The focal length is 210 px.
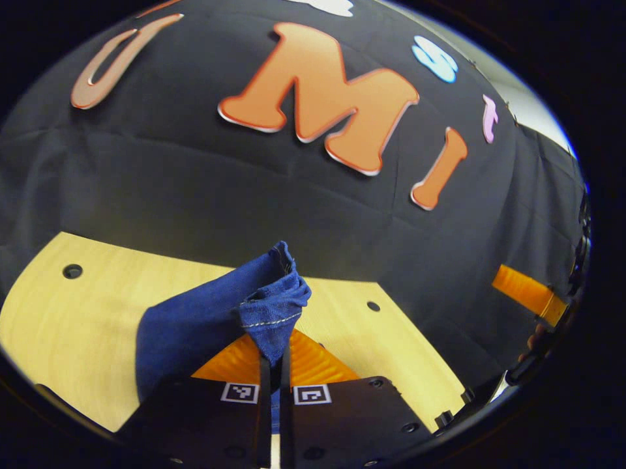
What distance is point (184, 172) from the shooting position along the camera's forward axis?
0.376m

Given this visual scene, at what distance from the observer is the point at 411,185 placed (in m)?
0.561

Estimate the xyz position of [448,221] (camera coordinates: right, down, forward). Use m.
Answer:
(0.558, -0.063, 0.724)

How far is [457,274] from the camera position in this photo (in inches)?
30.16

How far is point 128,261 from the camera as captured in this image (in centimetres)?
42.0

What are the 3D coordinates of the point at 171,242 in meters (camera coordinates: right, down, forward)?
(-0.389, 0.024, 0.492)

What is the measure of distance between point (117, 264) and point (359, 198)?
2.302ft

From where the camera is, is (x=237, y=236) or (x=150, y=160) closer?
(x=150, y=160)

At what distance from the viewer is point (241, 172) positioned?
417 mm

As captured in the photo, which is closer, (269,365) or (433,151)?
(269,365)

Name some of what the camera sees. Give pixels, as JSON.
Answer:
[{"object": "desk", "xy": [75, 312]}, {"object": "jeans", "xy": [199, 323]}]

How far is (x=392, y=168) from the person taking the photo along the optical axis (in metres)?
0.508

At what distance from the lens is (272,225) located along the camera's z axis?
1.769 feet

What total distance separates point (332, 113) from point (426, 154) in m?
0.318

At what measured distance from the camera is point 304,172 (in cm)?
45.8

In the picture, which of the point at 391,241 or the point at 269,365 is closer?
the point at 269,365

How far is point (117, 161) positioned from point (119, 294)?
1.173ft

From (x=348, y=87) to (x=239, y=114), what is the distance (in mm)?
237
